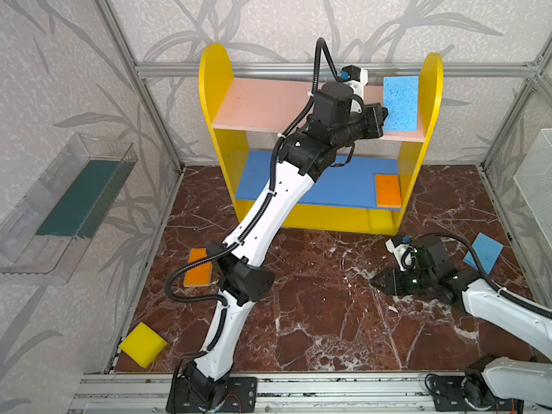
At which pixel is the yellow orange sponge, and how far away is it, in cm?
(387, 186), 95.9 cm
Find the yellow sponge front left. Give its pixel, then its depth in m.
(143, 344), 0.809 m
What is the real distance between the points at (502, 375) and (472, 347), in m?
0.240
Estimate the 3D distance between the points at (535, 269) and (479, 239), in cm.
19.7
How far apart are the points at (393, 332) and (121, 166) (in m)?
0.777
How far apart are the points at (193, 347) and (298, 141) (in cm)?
61.7
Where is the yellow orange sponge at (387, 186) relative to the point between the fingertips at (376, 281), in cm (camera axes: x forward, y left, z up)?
9.7, -5.1, 25.5
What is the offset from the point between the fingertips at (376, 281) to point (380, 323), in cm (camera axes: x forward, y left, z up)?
0.1, -1.1, -11.1
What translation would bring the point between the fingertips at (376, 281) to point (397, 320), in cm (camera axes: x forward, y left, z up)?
0.6, -5.9, -10.6
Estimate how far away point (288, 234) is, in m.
1.044
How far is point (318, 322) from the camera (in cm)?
86.5
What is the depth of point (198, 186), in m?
1.174
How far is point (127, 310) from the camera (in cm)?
93.6
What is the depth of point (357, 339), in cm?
83.5
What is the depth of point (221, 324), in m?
0.605
